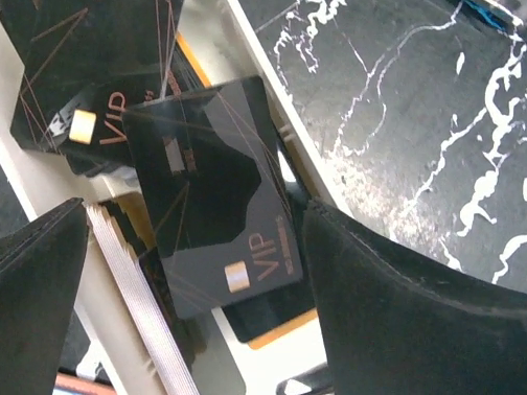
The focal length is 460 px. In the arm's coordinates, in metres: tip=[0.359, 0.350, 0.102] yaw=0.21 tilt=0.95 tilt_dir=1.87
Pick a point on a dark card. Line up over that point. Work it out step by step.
Dark card: pixel (203, 136)
Spot straight below the gripper: (199, 203)
Gap right in the picture ≈ 0.002 m
Gap up in the picture ≈ 0.024 m
Picture right, in the arm's axes = (cos(yaw), sin(yaw)) = (cos(0.21), sin(0.21)) = (0.978, 0.208)
Picture up, in the arm's axes = (-sin(yaw), cos(yaw)) = (-0.208, 0.978)
Move = gap right × picture right + gap up × picture up = 0.002 × (0.978, 0.208) + 0.024 × (-0.208, 0.978) = (-0.003, 0.024) m
Goal = tip + move = (0.359, 0.350) + (-0.003, 0.024) = (0.356, 0.374) m
Length of the move = √((-0.003)² + 0.024²) = 0.024 m
Already lined up (within 0.02 m)? 0.024 ≥ 0.02, so no
